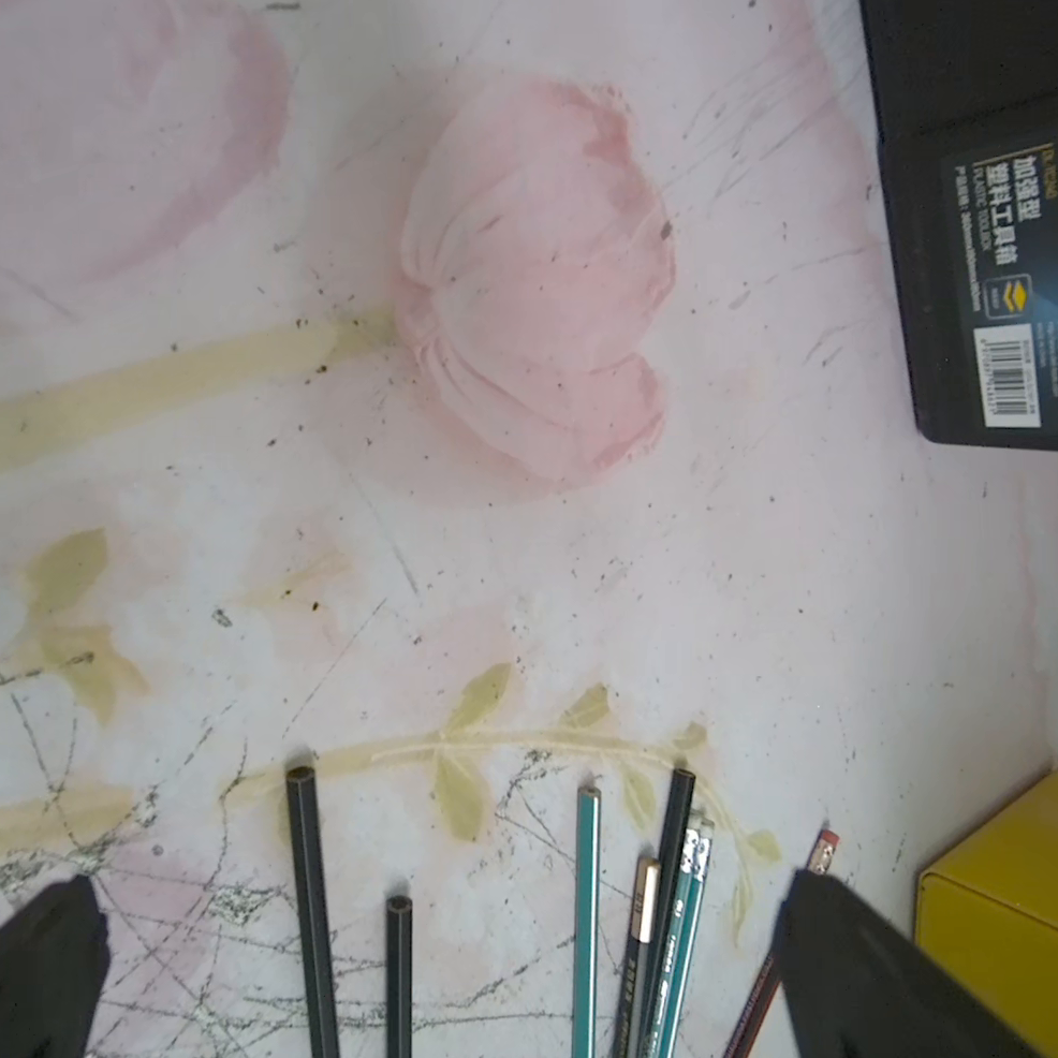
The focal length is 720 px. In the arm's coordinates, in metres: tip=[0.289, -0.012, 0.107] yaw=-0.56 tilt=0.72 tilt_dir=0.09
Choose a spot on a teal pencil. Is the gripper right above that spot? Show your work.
Teal pencil: at (588, 795)
Where the gripper would land: (222, 725)
Offset right in the picture ≈ 0.117 m
Offset up in the picture ≈ -0.044 m
Picture right, in the arm's axes = (cos(yaw), sin(yaw)) = (cos(-0.56), sin(-0.56)) = (0.847, -0.531)
Picture up, in the arm's axes = (-sin(yaw), cos(yaw)) = (0.531, 0.847)
Move = offset right · picture right + offset up · picture up = 0.117 · (0.847, -0.531) + (-0.044) · (0.531, 0.847) = (0.076, -0.099) m
Target = tip + move = (0.289, -0.012) + (0.076, -0.099) = (0.365, -0.111) m
Distance to move = √(0.076² + (-0.099)²) = 0.125 m
Lined up (within 0.02 m)? 0.125 ≥ 0.02, so no
